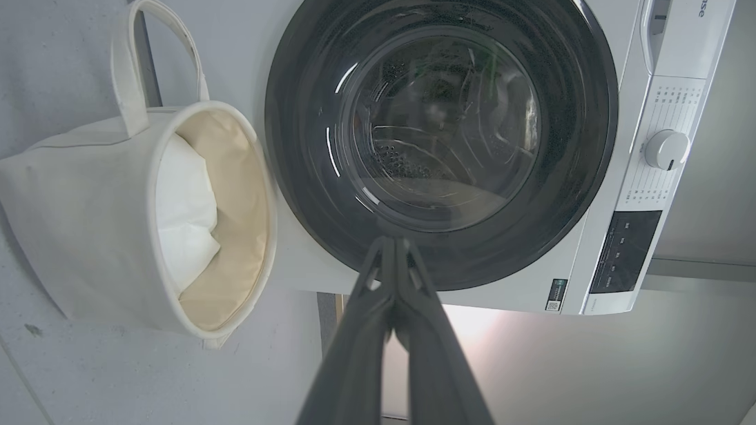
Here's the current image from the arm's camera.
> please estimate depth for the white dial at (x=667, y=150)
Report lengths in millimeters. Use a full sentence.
Measured from the camera, the white dial at (x=667, y=150) is 440 mm away.
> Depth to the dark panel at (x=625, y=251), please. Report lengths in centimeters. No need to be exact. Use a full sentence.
The z-distance from the camera to the dark panel at (x=625, y=251) is 52 cm.
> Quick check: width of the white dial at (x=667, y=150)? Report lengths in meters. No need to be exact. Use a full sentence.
The white dial at (x=667, y=150) measures 0.05 m across.
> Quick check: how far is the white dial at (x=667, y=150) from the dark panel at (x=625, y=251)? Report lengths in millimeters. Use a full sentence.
The real-world distance between the white dial at (x=667, y=150) and the dark panel at (x=625, y=251) is approximately 164 mm.
